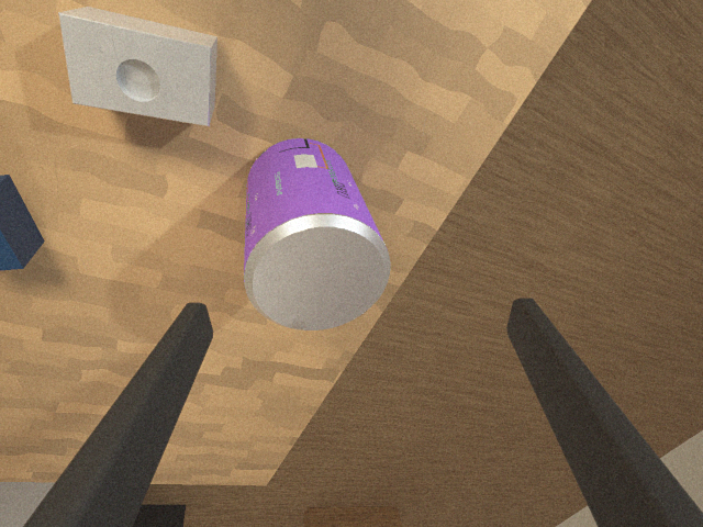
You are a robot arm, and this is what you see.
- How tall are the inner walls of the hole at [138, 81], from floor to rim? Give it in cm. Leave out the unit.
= 0.6
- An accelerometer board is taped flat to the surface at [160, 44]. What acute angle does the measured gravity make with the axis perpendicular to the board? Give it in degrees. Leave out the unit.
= 0
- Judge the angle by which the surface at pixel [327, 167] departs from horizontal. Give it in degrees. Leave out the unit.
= 90
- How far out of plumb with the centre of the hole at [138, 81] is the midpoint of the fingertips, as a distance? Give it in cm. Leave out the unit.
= 9.7
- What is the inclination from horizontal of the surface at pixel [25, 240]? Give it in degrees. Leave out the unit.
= 90
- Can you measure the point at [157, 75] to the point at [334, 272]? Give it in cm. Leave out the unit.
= 12.8
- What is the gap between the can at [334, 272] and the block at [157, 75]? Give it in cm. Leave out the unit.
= 3.8
